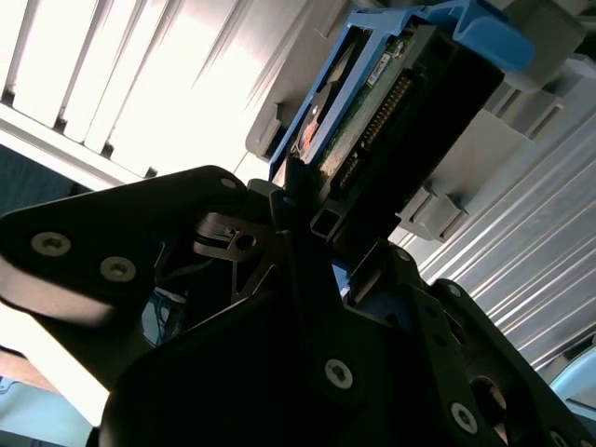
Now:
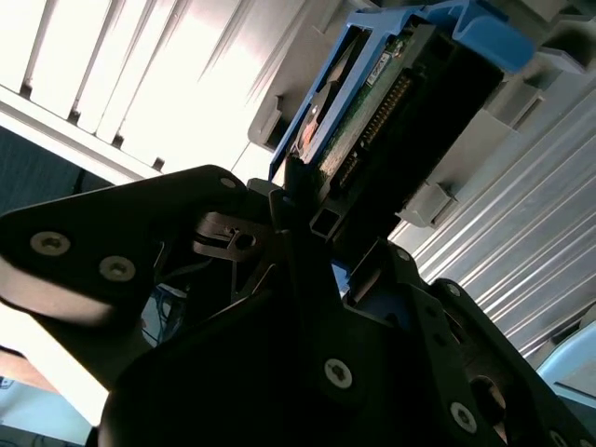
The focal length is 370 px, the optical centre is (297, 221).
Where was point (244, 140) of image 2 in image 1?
[242, 149]
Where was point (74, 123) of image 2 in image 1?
[61, 132]
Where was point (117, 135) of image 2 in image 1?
[107, 144]
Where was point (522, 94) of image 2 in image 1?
[539, 102]
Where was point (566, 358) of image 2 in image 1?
[580, 374]
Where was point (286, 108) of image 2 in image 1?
[285, 117]
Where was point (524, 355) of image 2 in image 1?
[535, 366]
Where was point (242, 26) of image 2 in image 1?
[241, 25]
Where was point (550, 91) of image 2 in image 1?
[569, 98]
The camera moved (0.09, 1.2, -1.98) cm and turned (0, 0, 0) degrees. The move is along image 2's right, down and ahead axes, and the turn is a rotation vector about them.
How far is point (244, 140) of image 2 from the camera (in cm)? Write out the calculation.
In image 1: (242, 149)
Lens distortion: small
Without the rotation = (242, 149) rotated by (0, 0, 0) degrees = (242, 149)
Parallax in y = 149 − 140 = 9 px, too small to triangulate
Depth by eye ≈ 33.6 cm
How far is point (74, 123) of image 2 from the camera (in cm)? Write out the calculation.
In image 1: (61, 132)
Lens distortion: small
Without the rotation = (61, 132) rotated by (0, 0, 0) degrees = (61, 132)
Parallax in x = 61 − 74 = -13 px
Pixels from centre = 61 − 297 = -236 px
Depth = (focal length × move right − pixels from centre × move ahead) ÷ parallax = (370 × 0.09 − (-236) × (-1.98)) ÷ (-13) = (33.3 − 467.28) ÷ (-13) = -433.98 ÷ (-13) = 33.4 cm
